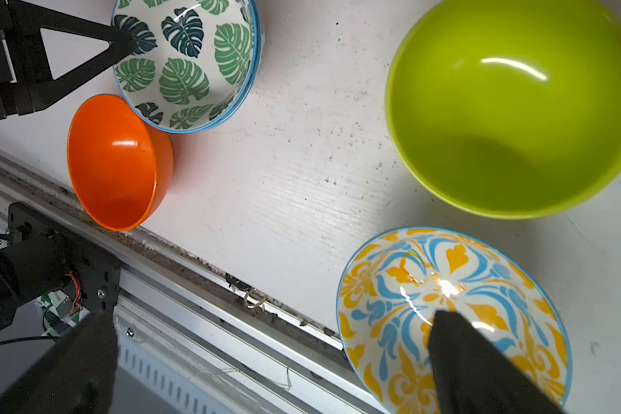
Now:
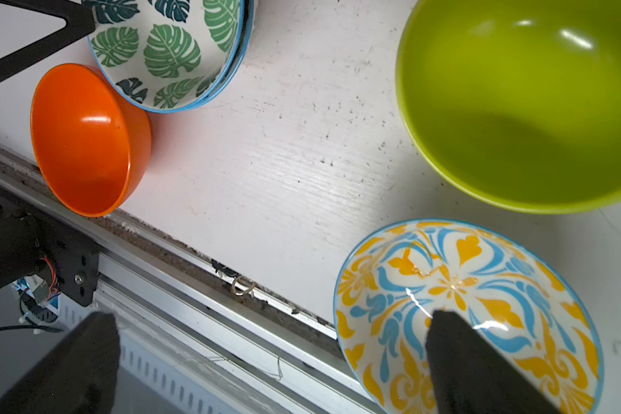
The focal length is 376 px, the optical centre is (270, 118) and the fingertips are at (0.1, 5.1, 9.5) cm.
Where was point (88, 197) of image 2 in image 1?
[116, 213]
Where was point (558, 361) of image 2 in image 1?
[536, 357]
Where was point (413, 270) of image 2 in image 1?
[409, 278]
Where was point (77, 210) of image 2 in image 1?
[106, 225]
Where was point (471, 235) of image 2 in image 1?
[457, 244]
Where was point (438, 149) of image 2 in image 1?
[424, 166]
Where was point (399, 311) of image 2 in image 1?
[397, 317]
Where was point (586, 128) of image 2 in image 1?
[547, 146]
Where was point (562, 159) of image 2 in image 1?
[529, 173]
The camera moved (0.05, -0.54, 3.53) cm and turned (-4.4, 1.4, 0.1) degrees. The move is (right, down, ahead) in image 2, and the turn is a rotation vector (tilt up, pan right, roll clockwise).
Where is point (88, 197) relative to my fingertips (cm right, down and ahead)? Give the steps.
In image 1: (116, 213)
Lens distortion: small
Without the rotation = (116, 213) rotated by (4.4, -1.4, -0.1) degrees = (108, 184)
Shift in x = 108 - 88 = 20 px
Pixels from centre = 108 - 270 = -162 px
Depth = (focal length * move right - pixels from centre * move ahead) / shift = (376 * 0.05 - (-162) * 3.53) / 20 = (18.8 - (-571.86)) / 20 = 590.66 / 20 = 29.5 cm
Right of the camera ≈ -14.4 cm
Down from the camera ≈ 5.8 cm
Offset = (right, down, depth) - fingertips = (-14.4, 5.8, 29.5) - (0.1, 5.1, 9.5) = (-14.5, 0.7, 20.0) cm
Between the fingers? no
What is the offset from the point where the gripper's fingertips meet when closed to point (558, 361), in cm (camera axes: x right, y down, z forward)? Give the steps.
In image 1: (536, 357)
Lens distortion: small
Without the rotation = (536, 357) rotated by (4.4, -1.4, -0.1) degrees = (512, 314)
Shift in y = 314 - 361 = -47 px
Pixels from centre = 314 - 118 = 196 px
Depth = (focal length * move down - pixels from centre * move ahead) / shift = (376 * (-0.54) - 196 * 3.53) / (-47) = (-203.04 - 691.88) / (-47) = -894.92 / (-47) = 19.0 cm
Right of the camera ≈ 14.5 cm
Down from the camera ≈ 11.5 cm
Offset = (right, down, depth) - fingertips = (14.5, 11.5, 19.0) - (0.1, 5.1, 9.5) = (14.4, 6.4, 9.5) cm
Between the fingers? no
